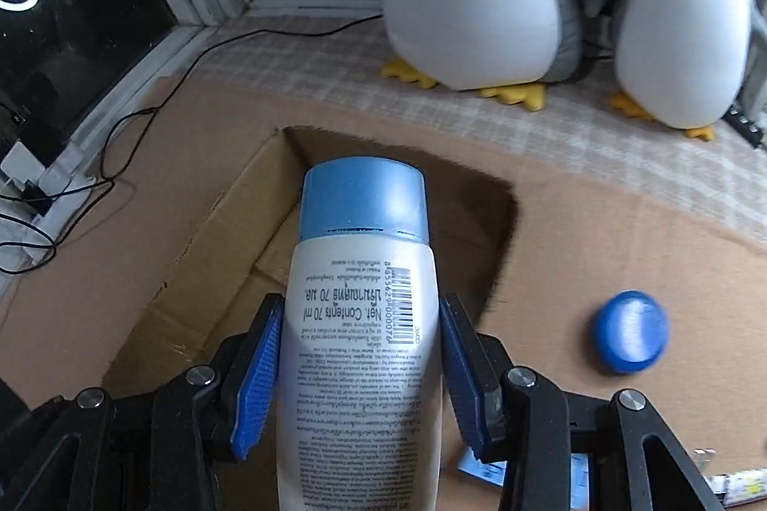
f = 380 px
Q: Suppose the image is a map with north at the bottom. Is the white lotion bottle at x=359, y=359 north of the light-blue cap at x=356, y=194?
A: Yes
Q: Within the frame, could more equal-width items be lined up side by side to the left of the cardboard box at x=238, y=255 than to its right?
A: No
